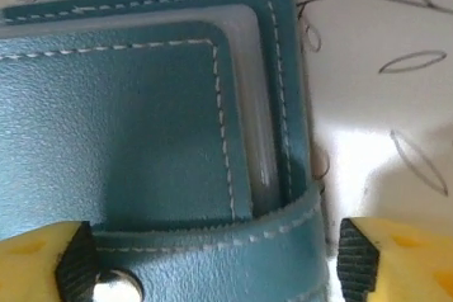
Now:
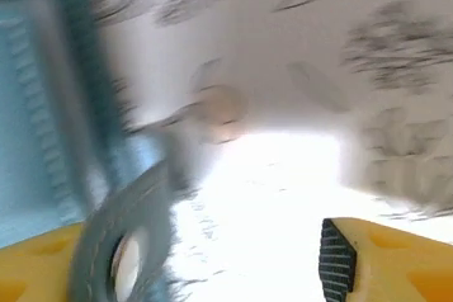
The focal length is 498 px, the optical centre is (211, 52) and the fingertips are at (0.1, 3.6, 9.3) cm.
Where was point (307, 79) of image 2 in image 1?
[412, 152]
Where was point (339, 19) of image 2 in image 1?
out of view
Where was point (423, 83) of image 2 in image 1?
out of view
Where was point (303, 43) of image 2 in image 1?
[408, 113]
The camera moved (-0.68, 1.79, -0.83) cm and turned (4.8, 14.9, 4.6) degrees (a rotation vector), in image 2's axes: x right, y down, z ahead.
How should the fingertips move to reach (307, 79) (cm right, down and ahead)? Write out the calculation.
In image 1: (412, 152)
Lens distortion: small
With the camera's turn undone = (412, 152) rotated by (-4.8, -14.9, -4.6) degrees = (284, 177)
Shift in y = 177 − 79 = 98 px
Pixels from centre = 177 − 52 = 125 px
Depth = (focal length × move down − pixels from centre × move ahead) / shift = (498 × 1.79 − 125 × (-0.83)) / 98 = (891.42 − (-103.75)) / 98 = 995.17 / 98 = 10.2 cm
Right of the camera = (x − centre x) × depth / focal length = (307 − 211) × 10.2 / 498 = 2.0 cm
Down from the camera = (y − centre y) × depth / focal length = (79 − 52) × 10.2 / 498 = 0.6 cm
From the fingertips = (right, down, depth) − fingertips = (2.0, 0.6, 10.2) − (0.1, 3.6, 9.3) = (1.9, -3.0, 0.9) cm
Between the fingers? no
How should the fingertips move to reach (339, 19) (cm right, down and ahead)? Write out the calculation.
In image 1: out of view, so can't triangulate
Estimated depth ≈ 9.6 cm
Right of the camera = (x − centre x) × depth / focal length = (339 − 211) × 9.6 / 498 = 2.5 cm
Down from the camera = (y − centre y) × depth / focal length = (19 − 52) × 9.6 / 498 = -0.6 cm
From the fingertips = (right, down, depth) − fingertips = (2.5, -0.6, 9.6) − (0.1, 3.6, 9.3) = (2.4, -4.2, 0.3) cm
Between the fingers? no
